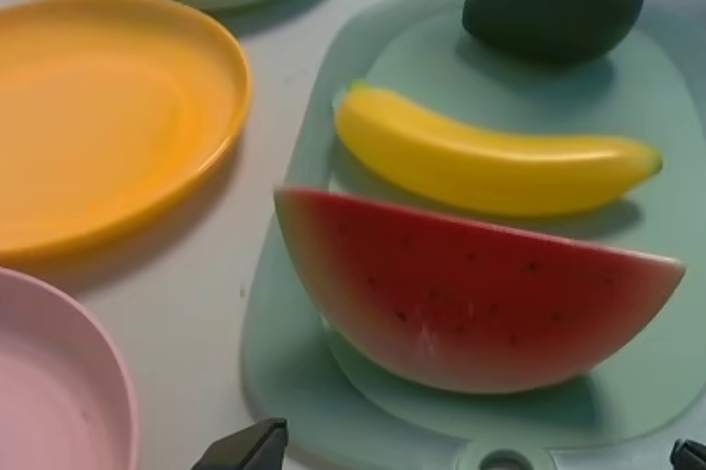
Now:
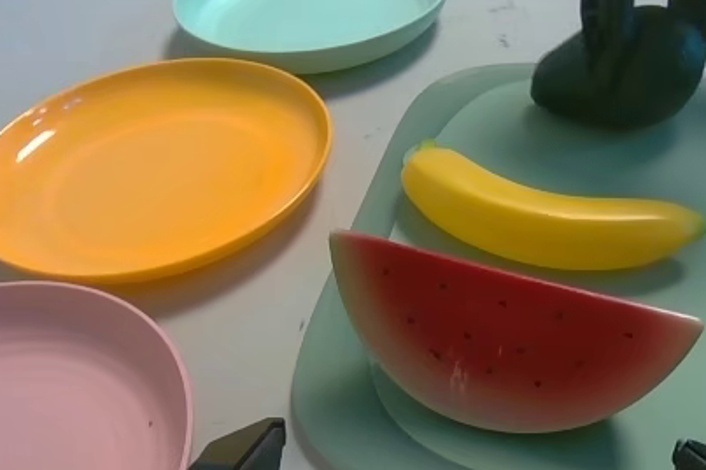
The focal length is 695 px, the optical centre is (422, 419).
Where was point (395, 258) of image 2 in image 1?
[350, 214]
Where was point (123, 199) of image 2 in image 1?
[18, 160]
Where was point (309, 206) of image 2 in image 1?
[233, 159]
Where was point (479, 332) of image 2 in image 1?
[447, 289]
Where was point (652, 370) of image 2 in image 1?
[633, 319]
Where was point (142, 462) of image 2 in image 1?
[81, 458]
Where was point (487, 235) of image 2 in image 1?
[436, 183]
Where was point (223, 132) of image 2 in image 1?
[125, 79]
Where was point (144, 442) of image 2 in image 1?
[80, 436]
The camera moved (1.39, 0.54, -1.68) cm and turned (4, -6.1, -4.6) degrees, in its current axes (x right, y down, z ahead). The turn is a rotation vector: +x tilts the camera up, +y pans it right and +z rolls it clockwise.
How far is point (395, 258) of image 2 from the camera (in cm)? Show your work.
Same point in image 1: (350, 214)
Lens distortion: small
Without the rotation = (350, 214) rotated by (-4, 6.1, 4.6) degrees = (439, 264)
Parallax in x = 439 - 395 = 44 px
Pixels from centre = 439 - 422 = 17 px
Depth = (focal length * move right - pixels from centre * move ahead) / parallax = (695 * 1.39 - 17 * (-1.68)) / 44 = (966.05 - (-28.56)) / 44 = 994.61 / 44 = 22.6 cm
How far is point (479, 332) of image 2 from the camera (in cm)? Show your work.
Same point in image 1: (447, 289)
Lens distortion: small
Without the rotation = (447, 289) rotated by (-4, 6.1, 4.6) degrees = (529, 343)
Parallax in x = 529 - 479 = 50 px
Pixels from centre = 529 - 422 = 107 px
Depth = (focal length * move right - pixels from centre * move ahead) / parallax = (695 * 1.39 - 107 * (-1.68)) / 50 = (966.05 - (-179.76)) / 50 = 1145.81 / 50 = 22.9 cm
